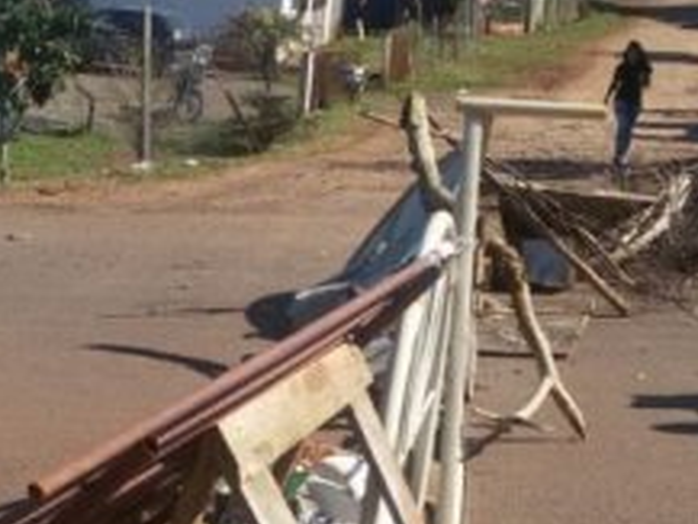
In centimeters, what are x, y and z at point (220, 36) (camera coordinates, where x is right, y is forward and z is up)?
(-257, 4109, 447)

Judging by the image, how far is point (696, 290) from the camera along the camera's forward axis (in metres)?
11.8

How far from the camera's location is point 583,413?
909 centimetres

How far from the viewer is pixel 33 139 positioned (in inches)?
1136

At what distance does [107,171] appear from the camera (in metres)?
23.7

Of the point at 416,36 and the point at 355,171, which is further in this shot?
the point at 416,36

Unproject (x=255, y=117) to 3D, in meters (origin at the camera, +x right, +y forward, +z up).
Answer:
(-1.26, 27.76, 1.94)

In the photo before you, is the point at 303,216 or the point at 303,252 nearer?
the point at 303,252

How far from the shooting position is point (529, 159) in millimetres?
22010

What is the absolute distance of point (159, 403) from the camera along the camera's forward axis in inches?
362

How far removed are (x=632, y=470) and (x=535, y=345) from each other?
2.07 feet

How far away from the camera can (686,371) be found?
9961 millimetres

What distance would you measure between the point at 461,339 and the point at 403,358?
50cm

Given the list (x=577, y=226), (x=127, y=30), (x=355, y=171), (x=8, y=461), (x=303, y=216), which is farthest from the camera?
(x=127, y=30)

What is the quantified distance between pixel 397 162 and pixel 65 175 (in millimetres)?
3970

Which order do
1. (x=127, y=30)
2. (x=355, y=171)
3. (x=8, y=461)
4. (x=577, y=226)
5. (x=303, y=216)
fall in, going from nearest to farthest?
1. (x=8, y=461)
2. (x=577, y=226)
3. (x=303, y=216)
4. (x=355, y=171)
5. (x=127, y=30)

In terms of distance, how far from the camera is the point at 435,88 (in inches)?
1444

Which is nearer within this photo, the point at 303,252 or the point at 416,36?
the point at 303,252

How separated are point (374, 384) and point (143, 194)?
12.9 metres

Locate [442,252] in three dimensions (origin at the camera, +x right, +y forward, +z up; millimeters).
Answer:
(271, 6047, 27)

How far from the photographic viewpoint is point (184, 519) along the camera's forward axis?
15.5 feet

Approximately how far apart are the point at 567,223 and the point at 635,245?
1.47 ft

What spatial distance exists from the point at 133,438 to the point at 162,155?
21.5 meters
